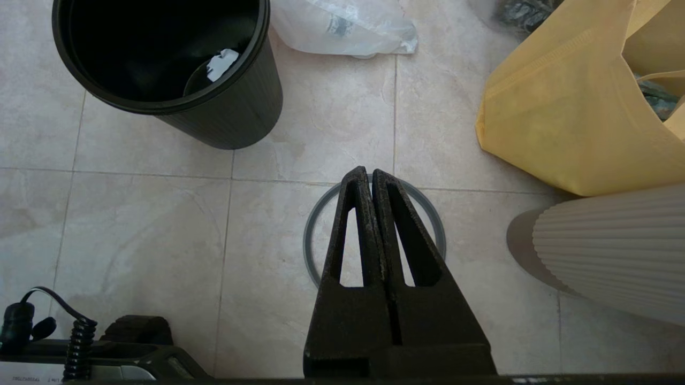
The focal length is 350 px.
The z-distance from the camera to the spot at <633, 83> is 321 millimeters.
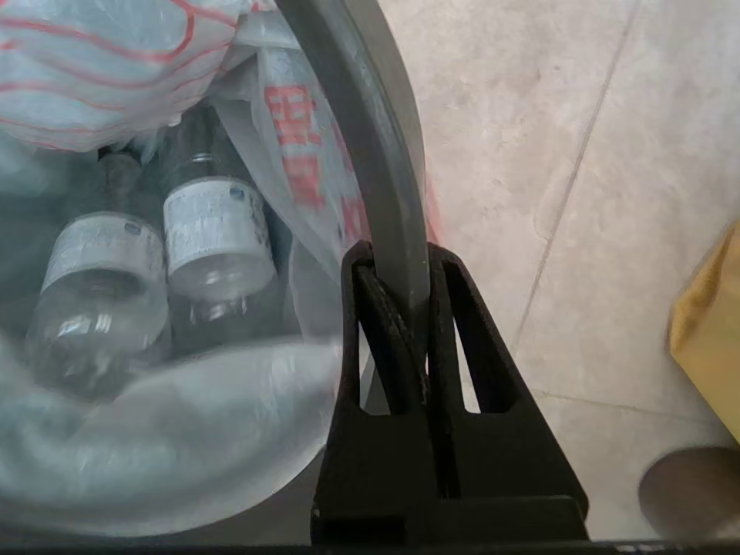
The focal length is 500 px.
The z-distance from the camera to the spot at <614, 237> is 480 millimeters.
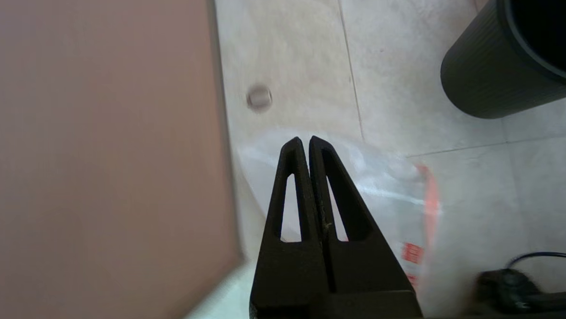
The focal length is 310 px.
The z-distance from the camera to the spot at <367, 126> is 714 millimeters.
